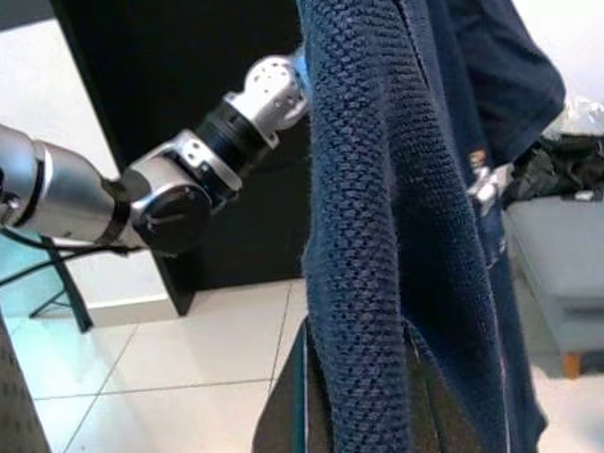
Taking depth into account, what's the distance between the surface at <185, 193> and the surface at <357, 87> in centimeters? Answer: 35.7cm.
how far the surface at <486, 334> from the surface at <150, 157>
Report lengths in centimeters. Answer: 36.7cm.
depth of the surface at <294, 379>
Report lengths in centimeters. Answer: 7.9cm.
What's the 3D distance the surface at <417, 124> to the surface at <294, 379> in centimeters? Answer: 4.9cm.
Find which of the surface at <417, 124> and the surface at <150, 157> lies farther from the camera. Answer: The surface at <150, 157>.
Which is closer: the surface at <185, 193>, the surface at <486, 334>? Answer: The surface at <486, 334>.
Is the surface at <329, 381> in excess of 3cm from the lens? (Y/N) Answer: Y.
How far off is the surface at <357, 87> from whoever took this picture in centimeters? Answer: 7.1cm.
